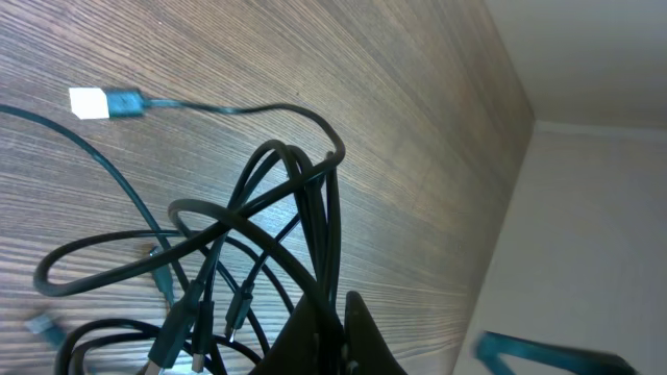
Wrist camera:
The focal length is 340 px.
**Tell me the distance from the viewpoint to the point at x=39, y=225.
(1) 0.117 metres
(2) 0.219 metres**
2

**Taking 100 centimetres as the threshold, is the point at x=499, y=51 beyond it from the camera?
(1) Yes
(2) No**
2

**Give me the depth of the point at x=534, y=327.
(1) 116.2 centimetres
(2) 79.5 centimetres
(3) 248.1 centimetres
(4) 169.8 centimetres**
2

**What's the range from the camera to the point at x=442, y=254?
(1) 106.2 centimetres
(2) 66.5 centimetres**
2

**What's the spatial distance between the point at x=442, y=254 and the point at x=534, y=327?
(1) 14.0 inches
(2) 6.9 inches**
1

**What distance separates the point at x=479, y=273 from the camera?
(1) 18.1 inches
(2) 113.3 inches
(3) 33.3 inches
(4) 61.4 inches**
3

